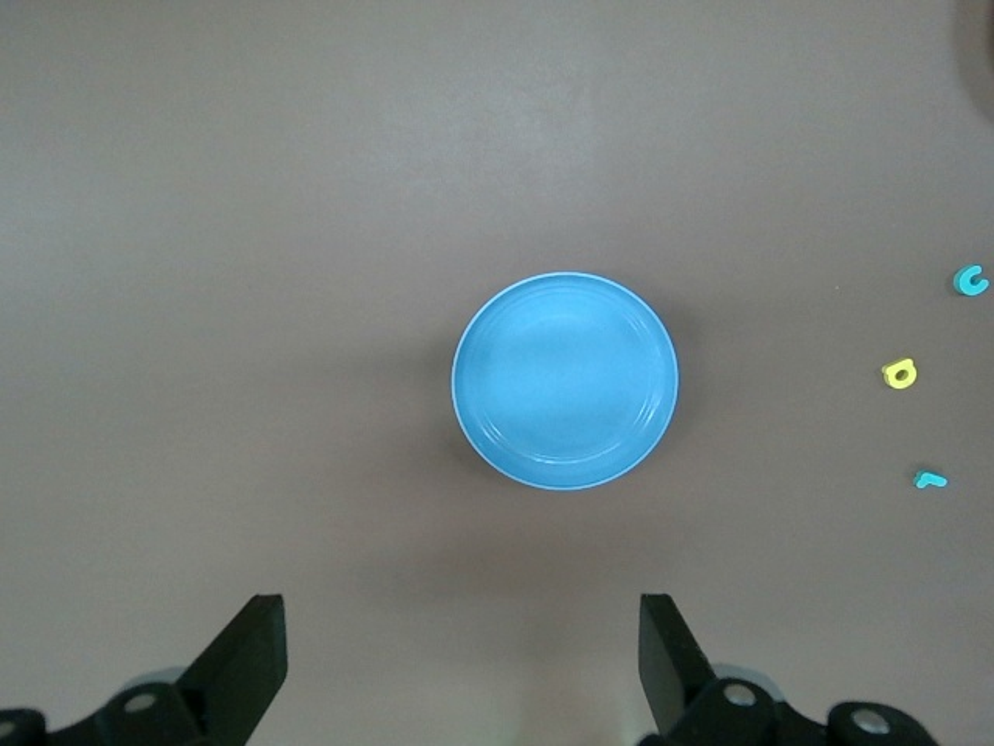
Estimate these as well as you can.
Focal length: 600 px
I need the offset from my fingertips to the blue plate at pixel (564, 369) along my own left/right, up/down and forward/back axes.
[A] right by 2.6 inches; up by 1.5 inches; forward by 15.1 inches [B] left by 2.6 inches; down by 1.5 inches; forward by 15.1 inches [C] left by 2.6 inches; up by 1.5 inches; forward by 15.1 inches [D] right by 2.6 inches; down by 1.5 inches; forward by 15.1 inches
A

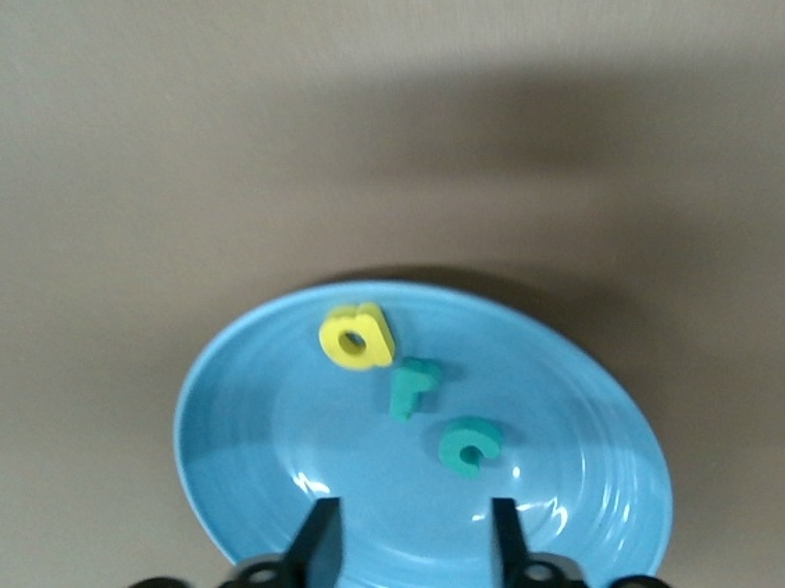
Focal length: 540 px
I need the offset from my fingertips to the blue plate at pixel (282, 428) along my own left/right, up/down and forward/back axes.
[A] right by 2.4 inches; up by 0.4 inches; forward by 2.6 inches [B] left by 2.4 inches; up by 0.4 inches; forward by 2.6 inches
B

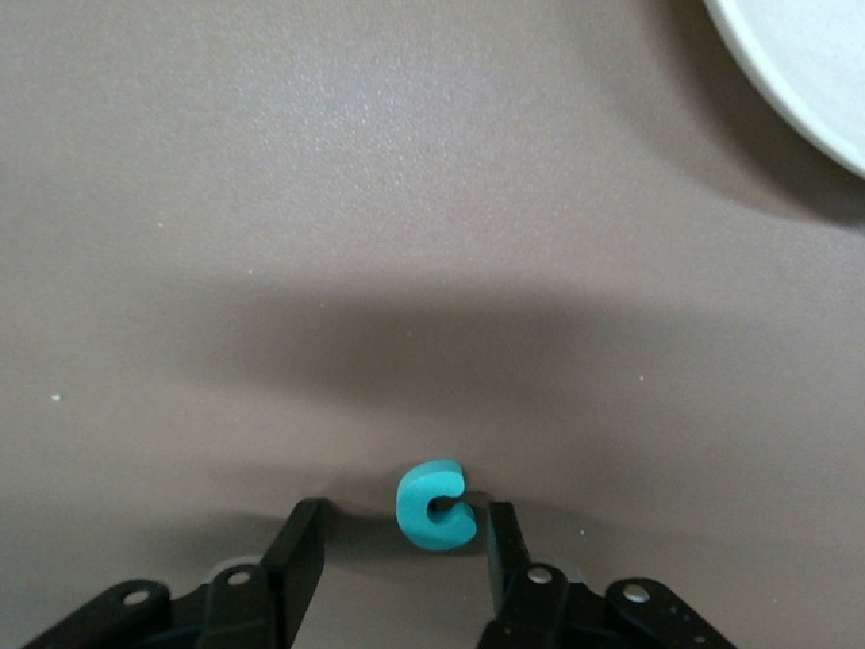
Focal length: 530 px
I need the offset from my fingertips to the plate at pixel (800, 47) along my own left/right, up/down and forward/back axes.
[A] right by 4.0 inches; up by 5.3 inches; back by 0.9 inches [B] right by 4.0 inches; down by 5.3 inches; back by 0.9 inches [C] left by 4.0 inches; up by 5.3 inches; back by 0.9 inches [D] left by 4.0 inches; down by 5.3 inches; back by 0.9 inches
A

